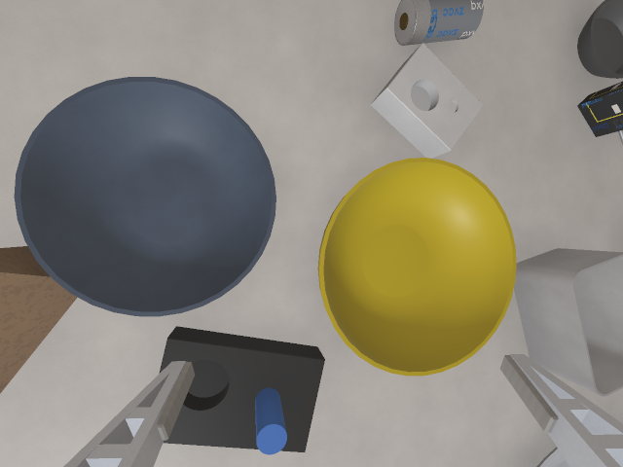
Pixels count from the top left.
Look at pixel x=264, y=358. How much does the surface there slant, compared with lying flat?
0 deg
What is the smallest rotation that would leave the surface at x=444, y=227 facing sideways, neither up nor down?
59 deg
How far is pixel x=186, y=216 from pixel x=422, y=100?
20.7 cm
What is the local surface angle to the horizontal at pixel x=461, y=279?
40 deg
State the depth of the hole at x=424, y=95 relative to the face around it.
1.1 cm
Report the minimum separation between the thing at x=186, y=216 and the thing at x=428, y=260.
3.5 cm
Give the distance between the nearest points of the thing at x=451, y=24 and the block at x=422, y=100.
0.8 cm
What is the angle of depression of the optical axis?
78 deg
